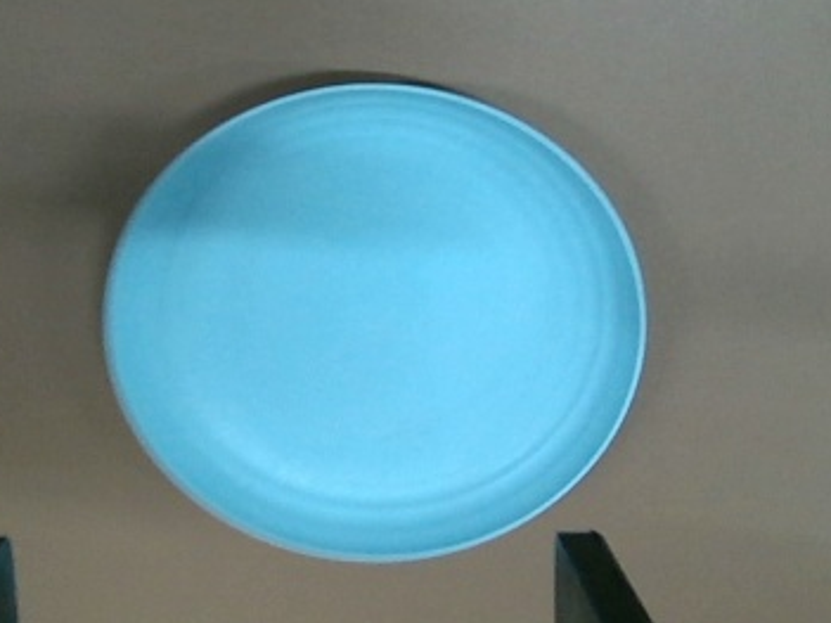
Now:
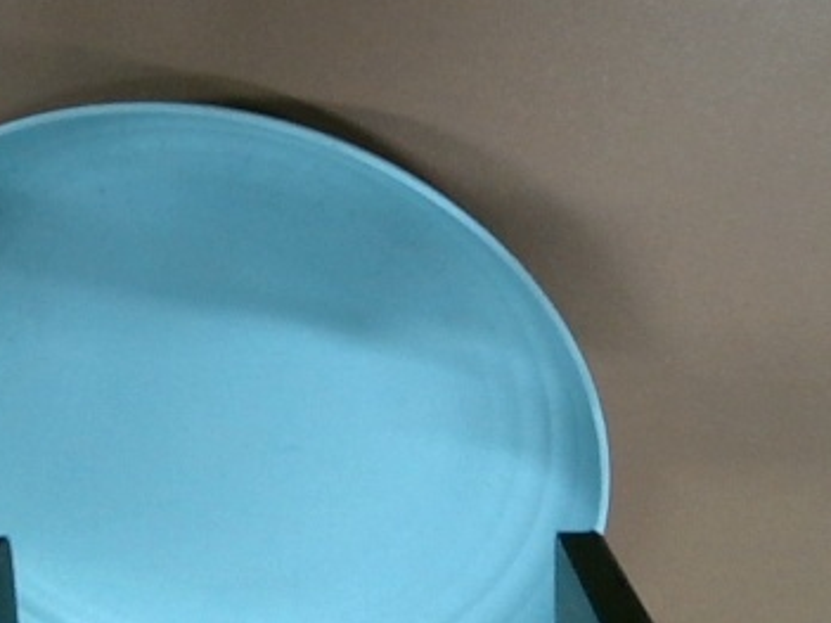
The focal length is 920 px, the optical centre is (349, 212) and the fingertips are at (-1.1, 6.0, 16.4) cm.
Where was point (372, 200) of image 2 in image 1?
[478, 141]
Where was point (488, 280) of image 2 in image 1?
[556, 186]
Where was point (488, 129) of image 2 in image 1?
[543, 89]
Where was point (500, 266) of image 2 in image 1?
[564, 174]
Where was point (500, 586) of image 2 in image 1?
[577, 407]
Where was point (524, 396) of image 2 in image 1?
[584, 267]
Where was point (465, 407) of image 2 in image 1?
[545, 280]
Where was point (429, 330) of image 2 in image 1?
[519, 227]
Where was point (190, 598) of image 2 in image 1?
[363, 448]
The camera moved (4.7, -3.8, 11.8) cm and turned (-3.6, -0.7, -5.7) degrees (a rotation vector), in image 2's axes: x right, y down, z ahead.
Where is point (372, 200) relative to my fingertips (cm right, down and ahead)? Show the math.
In image 1: (478, 141)
Lens distortion: small
With the camera's turn undone = (478, 141) rotated by (3.6, 0.7, 5.7) degrees = (500, 96)
Parallax in x = 500 - 372 = 128 px
Pixels from centre = 500 - 349 = 151 px
Depth = (focal length * move right - pixels from centre * move ahead) / parallax = (920 * 4.7 - 151 * 11.8) / 128 = (4324 - 1781.8) / 128 = 2542.2 / 128 = 19.9 cm
Right of the camera = (x - centre x) * depth / focal length = (372 - 349) * 19.9 / 920 = 0.5 cm
Down from the camera = (y - centre y) * depth / focal length = (200 - 212) * 19.9 / 920 = -0.3 cm
Offset = (right, down, depth) - fingertips = (0.5, -0.3, 19.9) - (-1.1, 6.0, 16.4) = (1.6, -6.3, 3.5) cm
Between the fingers? no
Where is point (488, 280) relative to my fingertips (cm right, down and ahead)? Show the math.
In image 1: (556, 186)
Lens distortion: small
With the camera's turn undone = (556, 186) rotated by (3.6, 0.7, 5.7) degrees = (573, 149)
Parallax in y = 149 - 280 = -131 px
Pixels from centre = 149 - 212 = -63 px
Depth = (focal length * move down - pixels from centre * move ahead) / parallax = (920 * (-3.8) - (-63) * 11.8) / (-131) = (-3496 - (-743.4)) / (-131) = -2752.6 / (-131) = 21.0 cm
Right of the camera = (x - centre x) * depth / focal length = (488 - 349) * 21.0 / 920 = 3.2 cm
Down from the camera = (y - centre y) * depth / focal length = (280 - 212) * 21.0 / 920 = 1.6 cm
Offset = (right, down, depth) - fingertips = (3.2, 1.6, 21.0) - (-1.1, 6.0, 16.4) = (4.3, -4.4, 4.6) cm
Between the fingers? no
